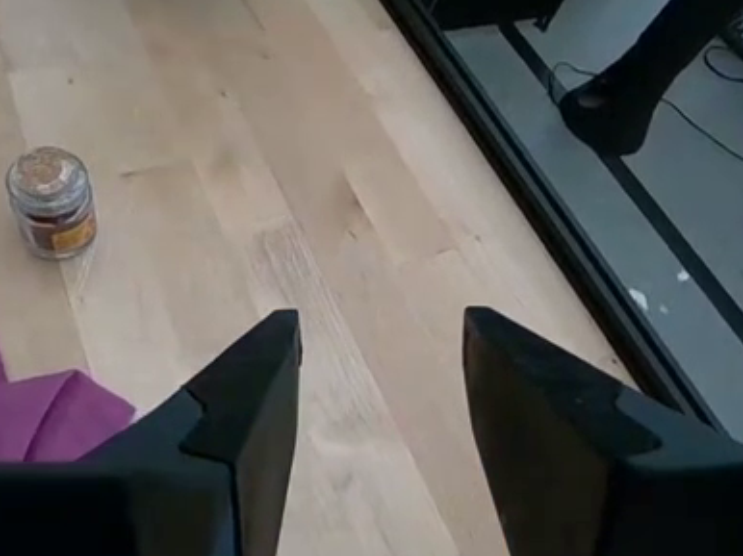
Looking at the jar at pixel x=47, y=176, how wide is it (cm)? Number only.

3.8

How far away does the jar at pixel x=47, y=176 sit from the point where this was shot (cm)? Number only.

30.7

